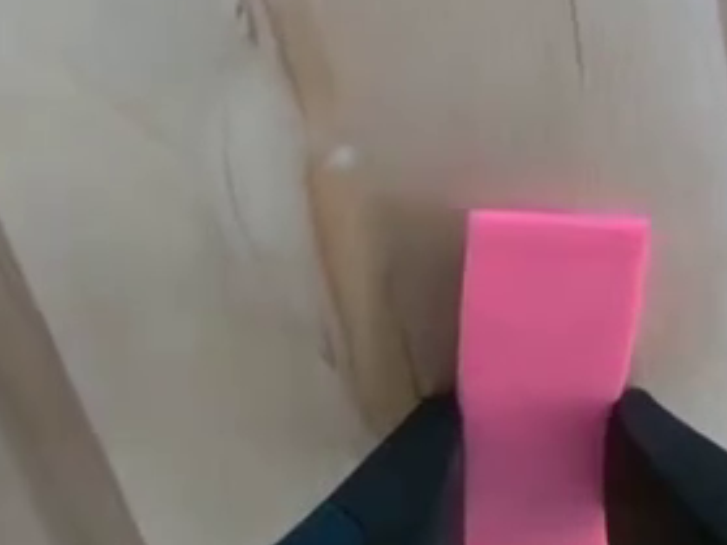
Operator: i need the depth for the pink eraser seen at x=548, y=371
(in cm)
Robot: The depth is 9.5 centimetres.
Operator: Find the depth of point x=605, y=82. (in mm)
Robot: It's 90 millimetres away.
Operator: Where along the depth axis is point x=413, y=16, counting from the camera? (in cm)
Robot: 9.0 centimetres, roughly.
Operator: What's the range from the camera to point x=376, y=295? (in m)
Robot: Depth: 0.100 metres.
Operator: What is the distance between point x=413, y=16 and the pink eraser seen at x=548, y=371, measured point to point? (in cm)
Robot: About 4.2 centimetres, straight-line.
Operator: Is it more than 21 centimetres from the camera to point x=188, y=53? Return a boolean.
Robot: false
